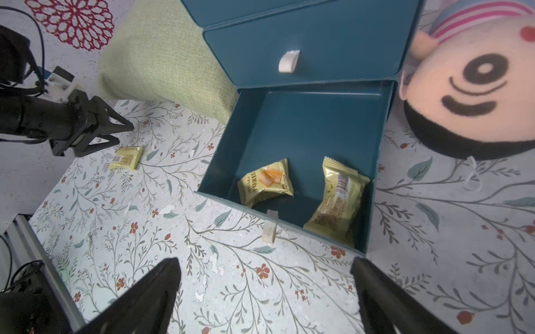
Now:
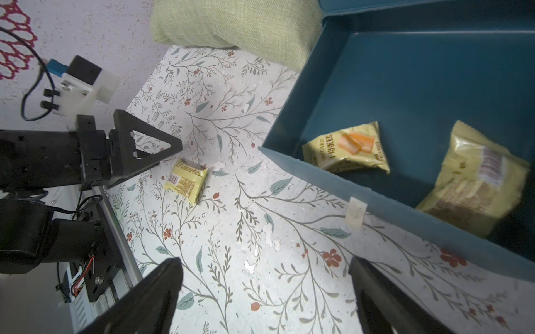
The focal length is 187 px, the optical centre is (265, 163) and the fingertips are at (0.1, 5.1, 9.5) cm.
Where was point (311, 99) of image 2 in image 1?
[240, 144]
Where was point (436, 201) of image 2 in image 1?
[317, 214]
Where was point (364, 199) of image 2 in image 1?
[273, 221]
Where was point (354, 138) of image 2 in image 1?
[269, 173]
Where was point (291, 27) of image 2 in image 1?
[215, 95]
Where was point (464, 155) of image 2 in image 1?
[330, 179]
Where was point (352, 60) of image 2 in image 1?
[269, 112]
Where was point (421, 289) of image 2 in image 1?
[321, 280]
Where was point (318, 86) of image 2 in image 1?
[245, 134]
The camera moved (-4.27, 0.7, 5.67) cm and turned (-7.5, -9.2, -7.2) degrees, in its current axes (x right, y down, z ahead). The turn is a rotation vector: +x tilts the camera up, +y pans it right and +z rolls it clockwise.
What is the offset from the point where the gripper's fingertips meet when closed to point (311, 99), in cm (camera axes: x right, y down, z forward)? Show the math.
Same point in image 1: (240, 144)
Lens distortion: small
Corrected for the turn = (240, 144) rotated by (7.5, 9.2, 7.2) degrees = (274, 118)
Disparity in x = 274 − 311 = -37 px
Pixels from centre = 274 − 265 = 9 px
Depth = (focal length × move right − pixels from centre × move ahead) ÷ disparity = (187 × (-4.27) − 9 × 5.67) ÷ (-37) = (-798.49 − 51.03) ÷ (-37) = -849.52 ÷ (-37) = 23.0 cm
Right of the camera ≈ 5.7 cm
Down from the camera ≈ -7.4 cm
Offset = (right, down, depth) − fingertips = (5.7, -7.4, 23.0) − (0.1, 5.1, 9.5) = (5.6, -12.5, 13.5) cm
Between the fingers? no
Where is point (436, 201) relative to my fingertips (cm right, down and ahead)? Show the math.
Same point in image 1: (317, 214)
Lens distortion: small
Corrected for the turn = (317, 214) rotated by (7.5, 9.2, 7.2) degrees = (343, 199)
Disparity in x = 343 − 436 = -93 px
Pixels from centre = 343 − 265 = 78 px
Depth = (focal length × move right − pixels from centre × move ahead) ÷ disparity = (187 × (-4.27) − 78 × 5.67) ÷ (-93) = (-798.49 − 442.26) ÷ (-93) = -1240.75 ÷ (-93) = 13.3 cm
Right of the camera ≈ 12.2 cm
Down from the camera ≈ 2.5 cm
Offset = (right, down, depth) − fingertips = (12.2, 2.5, 13.3) − (0.1, 5.1, 9.5) = (12.1, -2.6, 3.8) cm
Between the fingers? no
